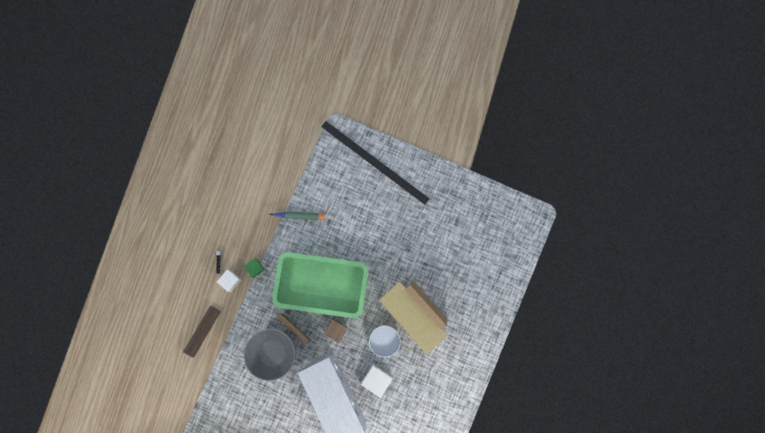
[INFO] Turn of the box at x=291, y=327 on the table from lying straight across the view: 42 deg
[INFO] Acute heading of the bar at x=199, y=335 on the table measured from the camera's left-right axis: 61 deg
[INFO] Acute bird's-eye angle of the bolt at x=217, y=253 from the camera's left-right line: 90 deg
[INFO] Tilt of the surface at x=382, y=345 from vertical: 90 deg
